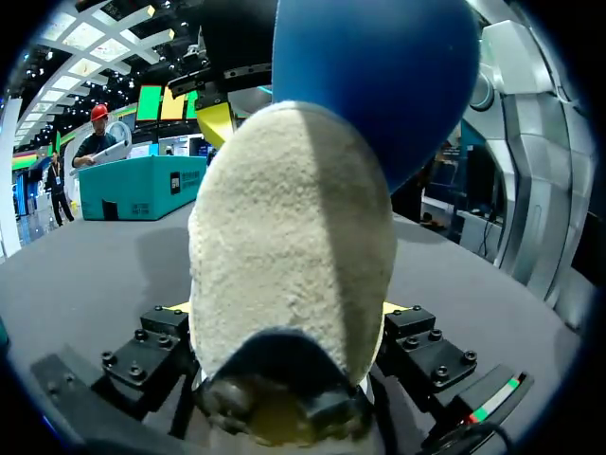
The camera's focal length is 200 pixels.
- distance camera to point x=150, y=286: 0.153 m
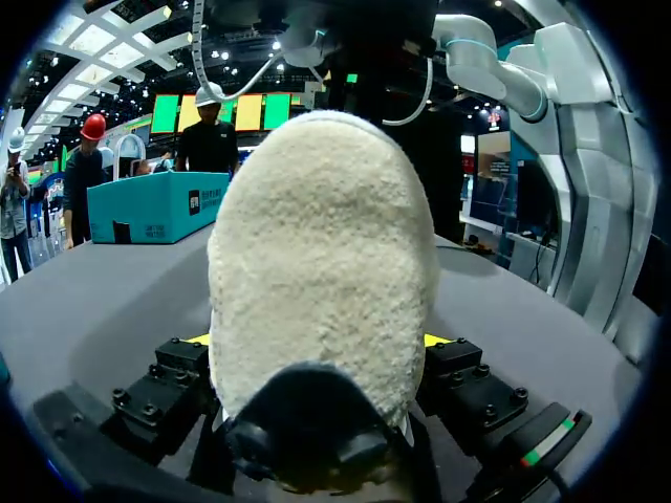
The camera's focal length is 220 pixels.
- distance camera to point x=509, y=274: 0.286 m
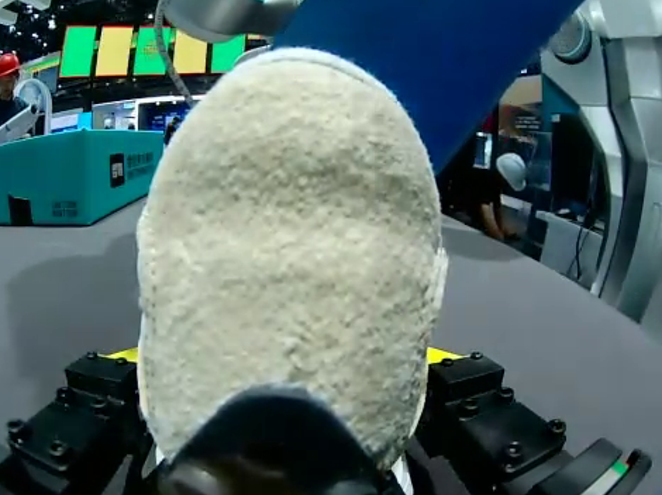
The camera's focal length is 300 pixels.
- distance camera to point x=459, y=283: 0.262 m
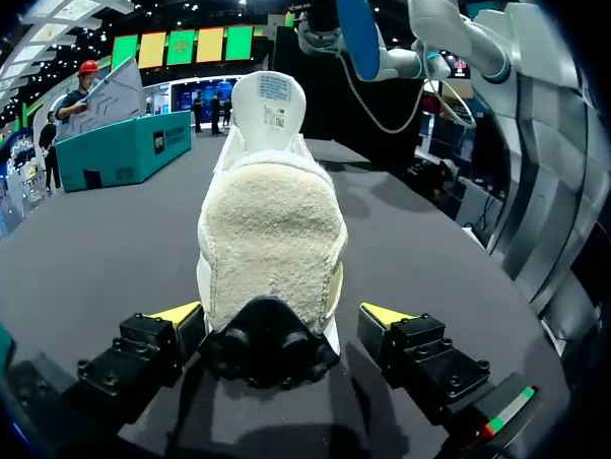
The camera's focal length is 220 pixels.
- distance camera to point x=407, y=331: 0.068 m
